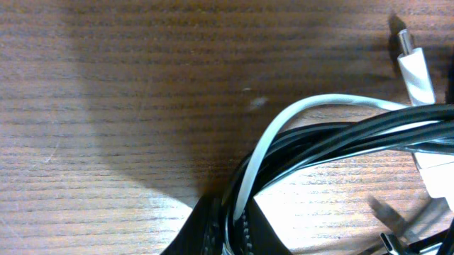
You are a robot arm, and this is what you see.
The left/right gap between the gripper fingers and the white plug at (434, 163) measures 8 cm to the right.
